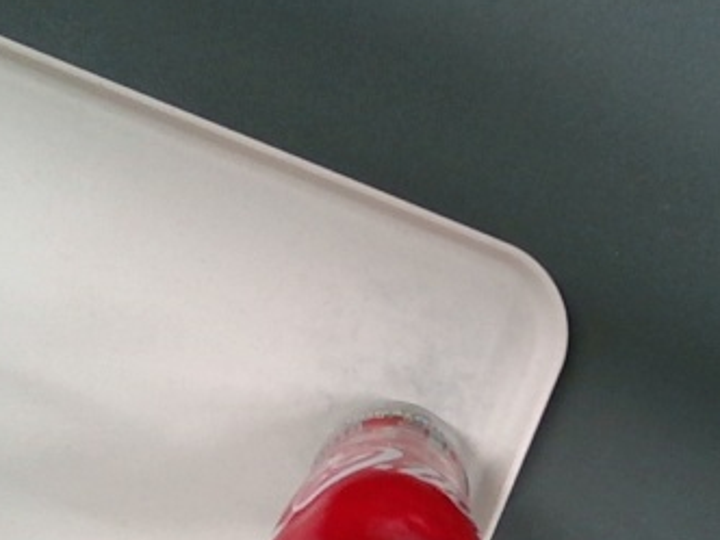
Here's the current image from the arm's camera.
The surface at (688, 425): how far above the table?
0.0 cm
